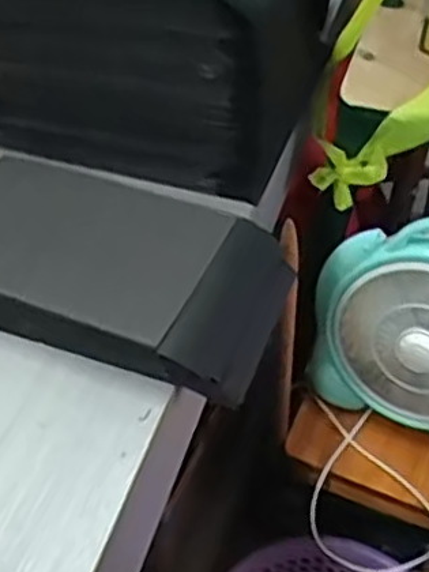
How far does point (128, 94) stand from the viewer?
675 mm

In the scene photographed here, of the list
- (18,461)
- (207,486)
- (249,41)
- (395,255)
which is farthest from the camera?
(207,486)

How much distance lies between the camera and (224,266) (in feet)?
1.969

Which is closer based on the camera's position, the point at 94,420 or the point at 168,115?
the point at 94,420

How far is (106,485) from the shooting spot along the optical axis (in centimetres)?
50.4

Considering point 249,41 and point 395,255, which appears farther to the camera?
point 395,255

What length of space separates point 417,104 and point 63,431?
47.1 cm

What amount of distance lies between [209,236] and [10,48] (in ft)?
0.806

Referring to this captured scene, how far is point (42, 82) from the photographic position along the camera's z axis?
0.689 metres

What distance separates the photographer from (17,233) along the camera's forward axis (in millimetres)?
625

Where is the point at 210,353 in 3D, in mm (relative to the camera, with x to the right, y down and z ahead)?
(-3, 46, 560)

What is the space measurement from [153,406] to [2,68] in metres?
0.335

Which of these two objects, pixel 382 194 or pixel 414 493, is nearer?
pixel 414 493

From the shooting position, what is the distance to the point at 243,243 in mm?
621

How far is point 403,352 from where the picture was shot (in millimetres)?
833

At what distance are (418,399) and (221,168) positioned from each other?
0.352m

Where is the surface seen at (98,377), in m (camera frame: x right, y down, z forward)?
(-0.080, 0.064, 0.561)

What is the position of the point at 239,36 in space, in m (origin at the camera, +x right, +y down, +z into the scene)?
(0.018, -0.189, 0.622)

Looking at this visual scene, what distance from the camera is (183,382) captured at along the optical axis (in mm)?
557

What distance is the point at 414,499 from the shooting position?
0.850 m

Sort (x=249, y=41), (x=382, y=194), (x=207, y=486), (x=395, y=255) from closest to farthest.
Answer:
1. (x=249, y=41)
2. (x=395, y=255)
3. (x=207, y=486)
4. (x=382, y=194)

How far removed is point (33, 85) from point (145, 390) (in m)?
0.299

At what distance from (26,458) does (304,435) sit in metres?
0.463
